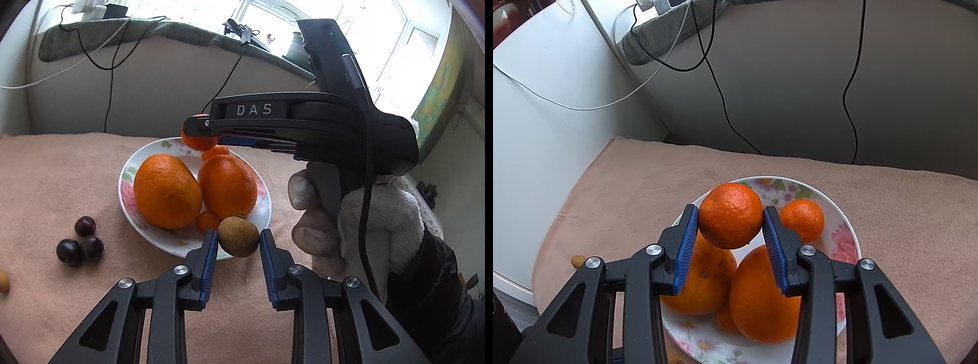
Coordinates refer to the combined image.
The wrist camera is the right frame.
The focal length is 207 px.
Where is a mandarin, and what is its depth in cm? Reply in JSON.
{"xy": [730, 215], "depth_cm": 10.5}
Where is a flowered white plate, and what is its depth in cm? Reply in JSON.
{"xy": [841, 217], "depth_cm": 14.0}
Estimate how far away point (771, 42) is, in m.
0.260
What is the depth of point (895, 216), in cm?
14.3
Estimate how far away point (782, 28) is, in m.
0.236
